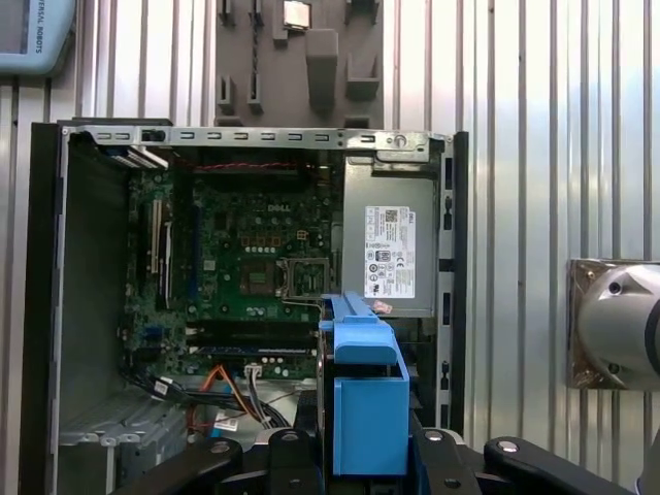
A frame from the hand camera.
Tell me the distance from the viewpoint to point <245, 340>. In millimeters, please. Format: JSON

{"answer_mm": 476}

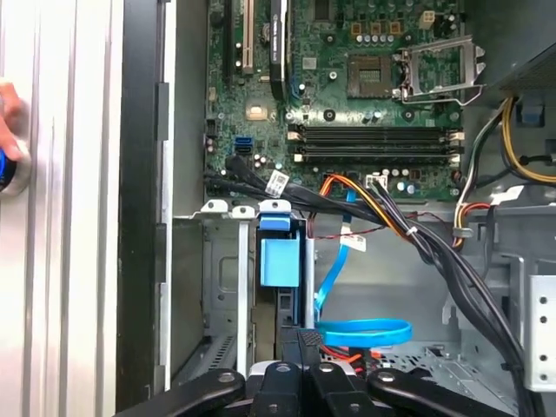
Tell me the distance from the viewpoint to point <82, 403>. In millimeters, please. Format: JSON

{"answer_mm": 359}

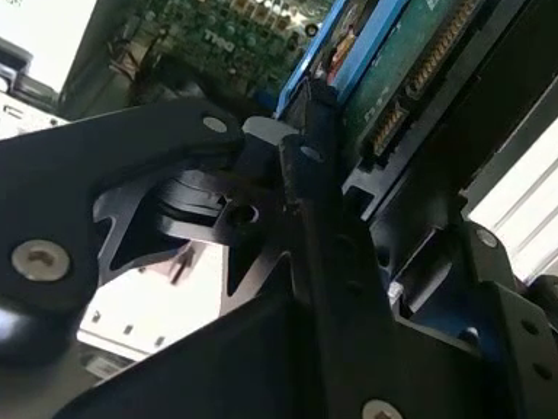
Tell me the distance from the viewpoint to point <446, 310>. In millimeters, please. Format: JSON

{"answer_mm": 115}

